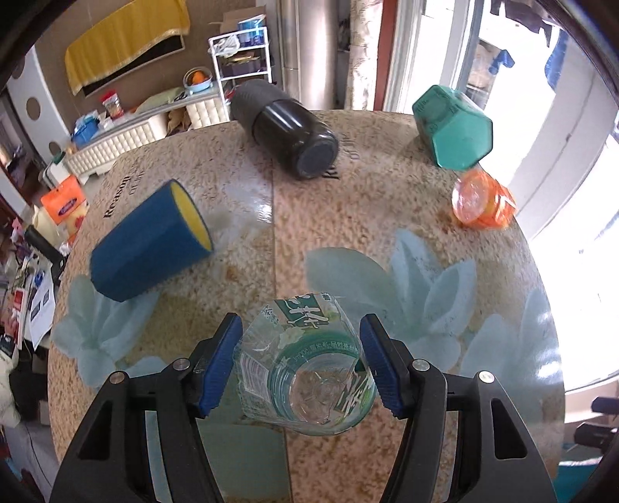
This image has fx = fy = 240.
- Tell me how far into the scene the spot at pixel <461, 257> sits, measured from the camera.
- 203 millimetres.
- What is the distance between the spot at pixel <464, 131> and the spot at pixel <153, 423>, measured point to point?
- 445 millimetres.
- depth of the spot at pixel <464, 131>
- 212 millimetres.
- Is the spot at pixel <341, 117> further back in the scene than the spot at pixel <153, 423>? Return a boolean.
- True
- Give me the depth of the spot at pixel <281, 241>.
- 216 millimetres.
- How far do you reckon the spot at pixel <281, 241> is from the spot at pixel <224, 210>?
- 76 millimetres.
